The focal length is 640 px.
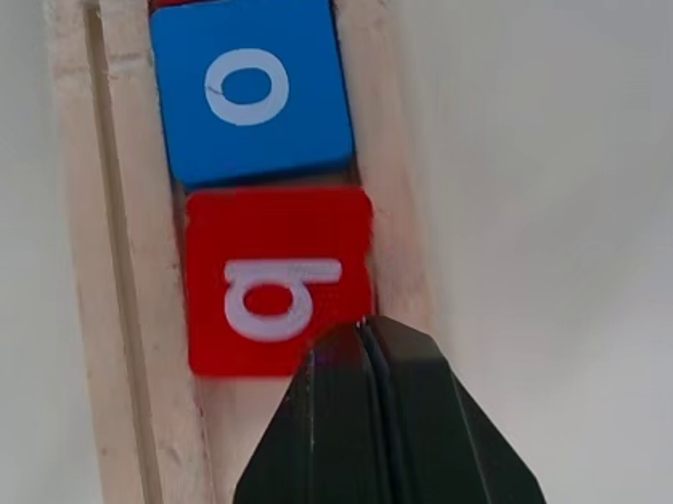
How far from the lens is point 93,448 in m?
0.115

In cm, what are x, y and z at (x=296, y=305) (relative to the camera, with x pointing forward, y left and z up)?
(10.5, 0.7, -0.9)

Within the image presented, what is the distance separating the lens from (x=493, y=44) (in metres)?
0.123

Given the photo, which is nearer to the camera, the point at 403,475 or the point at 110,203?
the point at 403,475

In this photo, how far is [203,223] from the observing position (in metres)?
0.107

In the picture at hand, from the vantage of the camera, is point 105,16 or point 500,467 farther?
point 105,16

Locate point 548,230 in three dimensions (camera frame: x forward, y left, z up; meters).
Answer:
(0.119, -0.040, 0.004)

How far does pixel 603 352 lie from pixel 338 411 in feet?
0.224

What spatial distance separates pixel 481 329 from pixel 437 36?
0.185ft

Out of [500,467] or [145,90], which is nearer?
[500,467]

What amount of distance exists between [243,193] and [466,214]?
42 millimetres

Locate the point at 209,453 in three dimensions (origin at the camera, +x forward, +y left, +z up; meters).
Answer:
(0.110, 0.022, -0.036)

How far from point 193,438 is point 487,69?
87 mm

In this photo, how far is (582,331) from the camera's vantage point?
0.117 m

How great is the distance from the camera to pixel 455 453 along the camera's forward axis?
0.064 m

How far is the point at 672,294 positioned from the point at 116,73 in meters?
0.113

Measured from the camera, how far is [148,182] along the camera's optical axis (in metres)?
0.114

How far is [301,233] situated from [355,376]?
36 mm

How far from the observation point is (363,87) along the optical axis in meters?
0.116

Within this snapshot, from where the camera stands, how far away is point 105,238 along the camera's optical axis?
0.113 m

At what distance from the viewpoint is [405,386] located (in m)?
0.072
